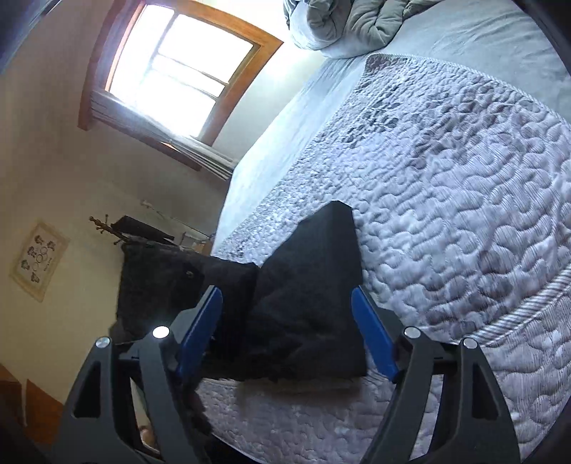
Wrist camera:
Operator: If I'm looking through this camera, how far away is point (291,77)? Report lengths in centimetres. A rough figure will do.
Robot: 154
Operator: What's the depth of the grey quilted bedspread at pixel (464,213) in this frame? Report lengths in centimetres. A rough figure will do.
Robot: 15
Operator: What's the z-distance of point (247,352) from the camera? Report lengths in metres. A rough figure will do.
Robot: 0.26
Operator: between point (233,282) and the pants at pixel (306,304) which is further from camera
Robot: point (233,282)
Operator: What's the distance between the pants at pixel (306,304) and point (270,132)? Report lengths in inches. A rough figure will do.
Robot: 51
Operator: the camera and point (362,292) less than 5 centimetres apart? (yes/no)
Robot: No.
